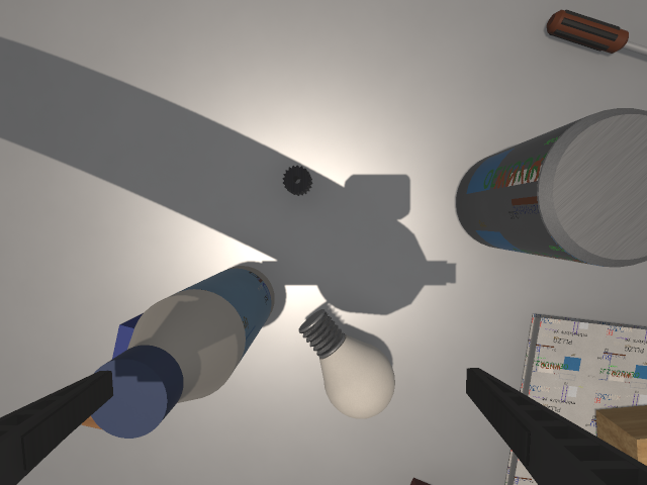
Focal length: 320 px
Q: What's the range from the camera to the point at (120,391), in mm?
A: It's about 117 mm away.
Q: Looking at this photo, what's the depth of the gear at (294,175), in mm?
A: The gear at (294,175) sits about 239 mm away.
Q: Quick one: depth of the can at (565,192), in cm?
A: Around 14.8 cm.
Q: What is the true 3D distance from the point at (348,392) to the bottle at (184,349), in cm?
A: About 12.4 cm.
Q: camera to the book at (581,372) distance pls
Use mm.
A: I'd say 254 mm.
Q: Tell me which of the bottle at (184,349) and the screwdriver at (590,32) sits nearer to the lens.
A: Should be the bottle.
